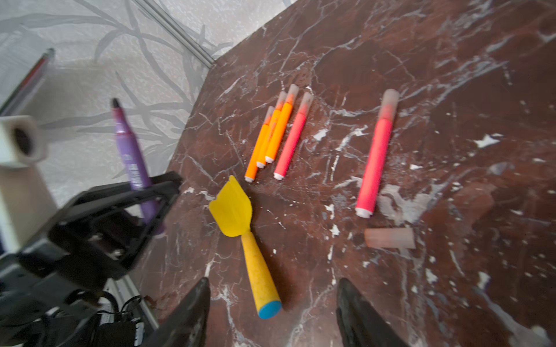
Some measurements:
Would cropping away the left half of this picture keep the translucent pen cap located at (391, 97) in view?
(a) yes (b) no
a
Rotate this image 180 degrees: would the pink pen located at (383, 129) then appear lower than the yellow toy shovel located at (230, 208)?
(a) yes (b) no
a
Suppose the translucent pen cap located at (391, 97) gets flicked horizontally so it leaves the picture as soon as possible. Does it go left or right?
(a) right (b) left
a
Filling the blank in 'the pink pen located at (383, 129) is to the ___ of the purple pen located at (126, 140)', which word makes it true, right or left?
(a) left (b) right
b
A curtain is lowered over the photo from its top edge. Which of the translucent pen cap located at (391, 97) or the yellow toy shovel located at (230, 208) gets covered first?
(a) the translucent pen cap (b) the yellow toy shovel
a
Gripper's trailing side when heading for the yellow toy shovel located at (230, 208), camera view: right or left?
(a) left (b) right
b
